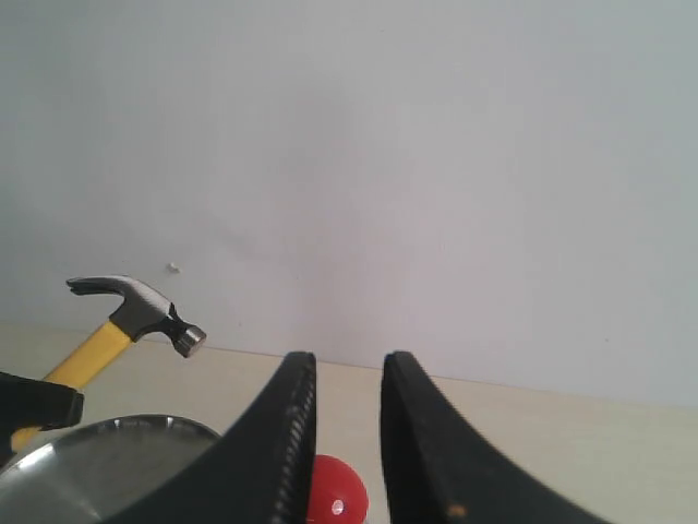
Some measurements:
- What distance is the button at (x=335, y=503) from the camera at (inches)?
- 17.6 inches.
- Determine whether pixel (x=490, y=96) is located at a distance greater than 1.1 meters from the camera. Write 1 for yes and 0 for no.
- 0
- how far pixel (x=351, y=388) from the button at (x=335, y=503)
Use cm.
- 24.1 centimeters.
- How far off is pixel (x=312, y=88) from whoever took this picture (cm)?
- 60.8 centimeters.
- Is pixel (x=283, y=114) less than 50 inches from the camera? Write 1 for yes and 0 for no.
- 1
